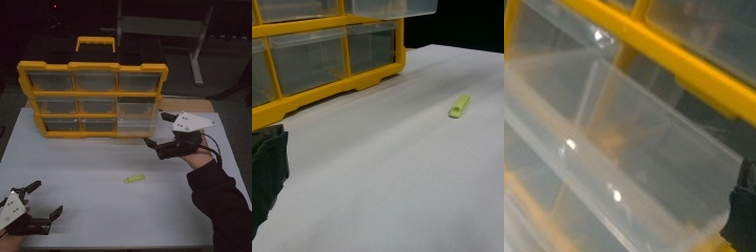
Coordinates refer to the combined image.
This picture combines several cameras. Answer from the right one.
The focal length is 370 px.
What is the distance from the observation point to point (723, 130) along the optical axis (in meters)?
0.221

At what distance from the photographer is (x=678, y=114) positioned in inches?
8.73

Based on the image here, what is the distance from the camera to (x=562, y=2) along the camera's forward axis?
26.0 cm

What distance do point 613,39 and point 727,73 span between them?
0.072 metres

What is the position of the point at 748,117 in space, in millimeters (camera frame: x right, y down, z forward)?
(56, -4, 200)

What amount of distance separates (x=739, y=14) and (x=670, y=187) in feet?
0.333

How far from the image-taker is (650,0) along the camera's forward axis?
0.228m

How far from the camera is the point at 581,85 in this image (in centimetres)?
22.3

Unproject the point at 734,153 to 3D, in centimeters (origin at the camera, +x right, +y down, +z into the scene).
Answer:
(5.4, 1.5, 21.6)

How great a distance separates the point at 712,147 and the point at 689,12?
0.074 m

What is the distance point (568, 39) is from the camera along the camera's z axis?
27.3cm

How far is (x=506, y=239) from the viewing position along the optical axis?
31.9 centimetres

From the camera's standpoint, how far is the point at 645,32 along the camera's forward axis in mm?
227

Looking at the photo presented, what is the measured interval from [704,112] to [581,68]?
0.243 feet

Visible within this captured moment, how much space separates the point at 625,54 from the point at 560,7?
6.3cm

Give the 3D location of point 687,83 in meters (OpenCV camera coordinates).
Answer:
(0.030, -0.023, 0.221)

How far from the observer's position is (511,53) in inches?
12.49
